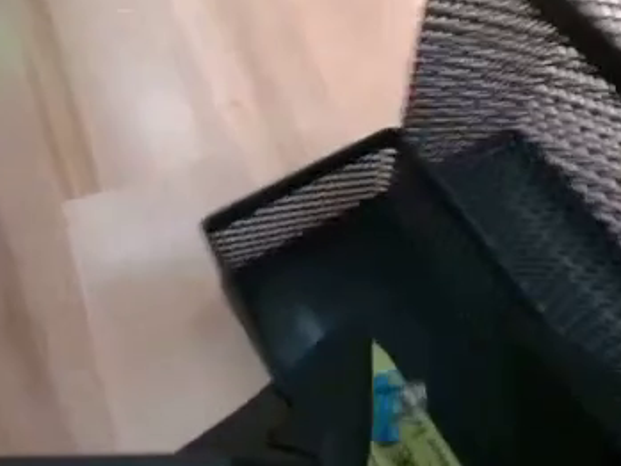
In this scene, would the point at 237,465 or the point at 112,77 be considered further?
the point at 112,77

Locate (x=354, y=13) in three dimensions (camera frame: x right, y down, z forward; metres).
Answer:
(0.017, -0.081, 0.211)

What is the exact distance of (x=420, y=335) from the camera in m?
0.15

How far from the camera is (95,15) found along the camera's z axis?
209 millimetres

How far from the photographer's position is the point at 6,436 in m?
0.14

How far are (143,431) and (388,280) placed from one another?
71 millimetres

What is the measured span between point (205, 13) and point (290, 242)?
101 millimetres

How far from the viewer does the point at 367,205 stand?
164 mm

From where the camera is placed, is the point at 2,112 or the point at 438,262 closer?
the point at 438,262

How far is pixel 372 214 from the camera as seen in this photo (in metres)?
0.16

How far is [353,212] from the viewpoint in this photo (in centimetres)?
16.3

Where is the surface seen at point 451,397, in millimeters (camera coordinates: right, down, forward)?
(35, 41, 139)

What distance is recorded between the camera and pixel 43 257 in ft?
0.55

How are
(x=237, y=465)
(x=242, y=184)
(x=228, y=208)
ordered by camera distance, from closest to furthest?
1. (x=237, y=465)
2. (x=228, y=208)
3. (x=242, y=184)

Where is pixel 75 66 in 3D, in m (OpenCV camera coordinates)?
(-0.075, -0.054, 0.198)

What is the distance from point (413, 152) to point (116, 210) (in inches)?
3.49

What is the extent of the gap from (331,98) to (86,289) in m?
0.09

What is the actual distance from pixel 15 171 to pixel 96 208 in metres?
0.03

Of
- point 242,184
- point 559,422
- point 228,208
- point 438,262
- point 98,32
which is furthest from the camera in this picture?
point 98,32

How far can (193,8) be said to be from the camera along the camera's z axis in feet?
0.69

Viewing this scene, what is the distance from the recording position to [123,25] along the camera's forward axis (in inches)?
8.13

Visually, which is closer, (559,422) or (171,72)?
(559,422)

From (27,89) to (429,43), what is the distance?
138 millimetres
